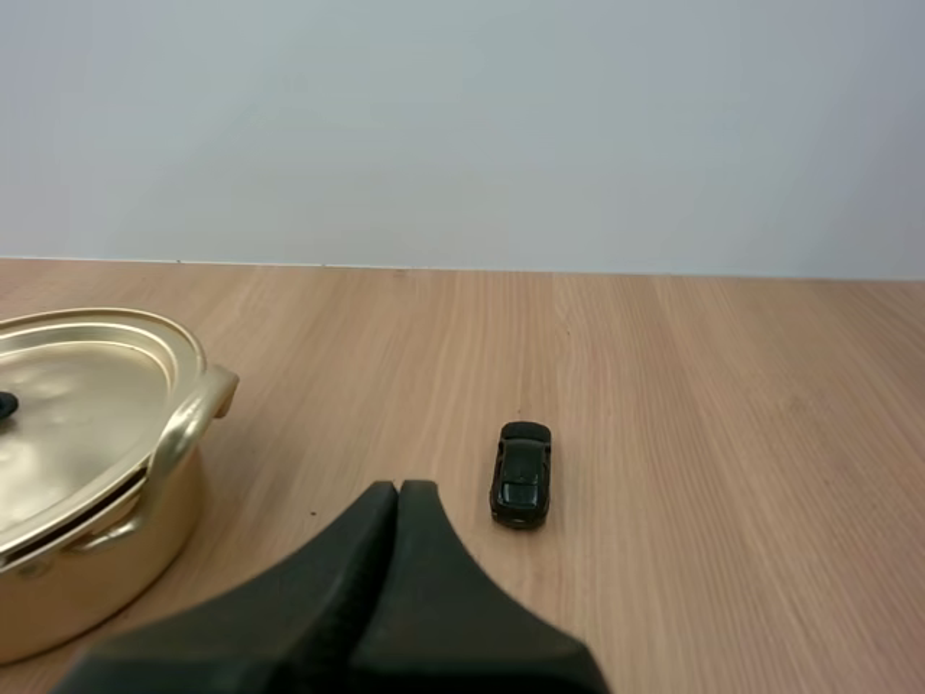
Operator: The camera defines the axes x forward, y right, z down. What's the position of the black toy car relative to it in m?
Robot: (0.278, 0.029, 0.047)
Operator: If the camera's axes are x forward, y right, z down, what are the coordinates of the lid relative to the camera, in m?
Robot: (0.248, -0.166, 0.012)
